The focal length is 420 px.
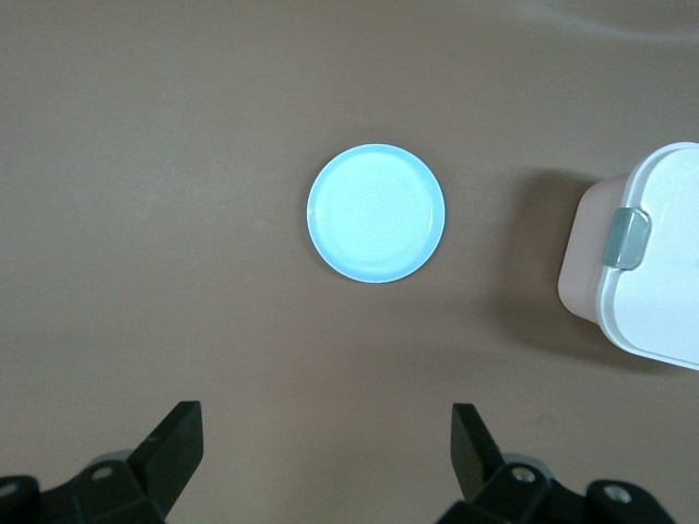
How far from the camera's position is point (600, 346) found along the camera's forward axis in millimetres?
623

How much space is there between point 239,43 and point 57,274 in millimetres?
398

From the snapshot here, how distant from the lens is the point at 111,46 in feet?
1.810

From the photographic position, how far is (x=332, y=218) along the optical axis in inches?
22.73

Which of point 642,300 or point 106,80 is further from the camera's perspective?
point 106,80

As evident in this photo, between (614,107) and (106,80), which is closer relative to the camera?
(106,80)

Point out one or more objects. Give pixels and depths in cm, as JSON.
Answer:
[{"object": "grey latch clip", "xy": [629, 237], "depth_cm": 44.9}]

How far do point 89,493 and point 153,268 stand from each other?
526mm

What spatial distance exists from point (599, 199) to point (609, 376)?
0.275 m

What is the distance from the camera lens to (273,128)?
572mm

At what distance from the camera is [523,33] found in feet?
1.913

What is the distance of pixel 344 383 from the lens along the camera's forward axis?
604 millimetres

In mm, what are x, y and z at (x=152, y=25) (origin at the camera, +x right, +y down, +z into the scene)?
(-264, -318, 553)

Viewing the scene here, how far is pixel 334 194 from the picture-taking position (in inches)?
22.64

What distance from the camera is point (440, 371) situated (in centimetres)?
61.2

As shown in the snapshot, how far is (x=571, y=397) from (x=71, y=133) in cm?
79.6

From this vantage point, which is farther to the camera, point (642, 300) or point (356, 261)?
point (356, 261)

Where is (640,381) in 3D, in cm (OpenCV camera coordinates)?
(43.3, 17.3, 63.1)
